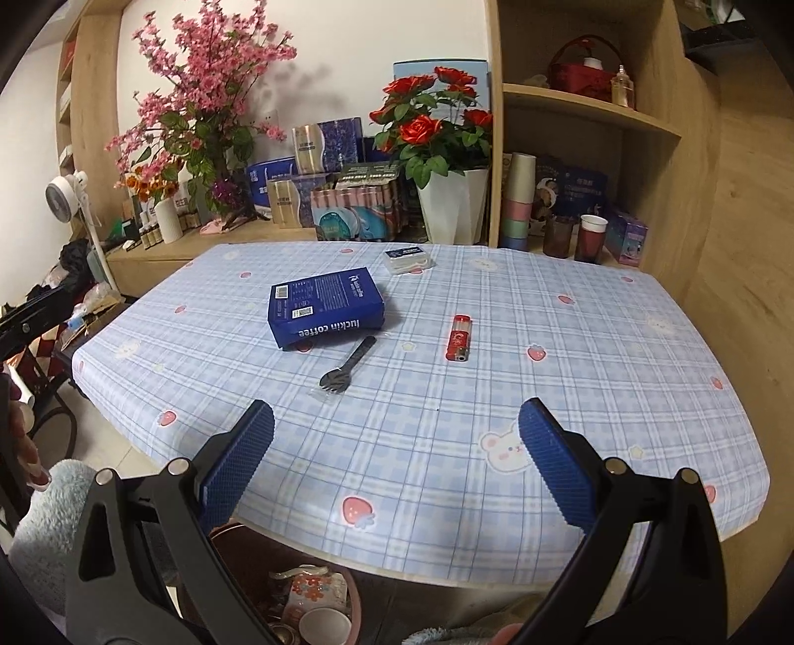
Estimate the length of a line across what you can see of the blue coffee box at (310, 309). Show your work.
Real size ≈ 15.1 cm
Opposite edges: (267, 319), (381, 295)
Apparent size = √((381 − 267)² + (319 − 295)²) = 116 px
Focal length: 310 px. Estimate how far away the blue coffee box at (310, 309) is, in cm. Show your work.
Distance = focal length × real size / apparent size = 310 × 15.1 / 116 = 40.4 cm
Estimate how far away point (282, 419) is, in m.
0.29
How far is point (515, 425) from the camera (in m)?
0.27
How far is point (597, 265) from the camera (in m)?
0.56
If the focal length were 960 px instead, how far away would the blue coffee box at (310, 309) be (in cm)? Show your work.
Distance = focal length × real size / apparent size = 960 × 15.1 / 116 = 125.0 cm
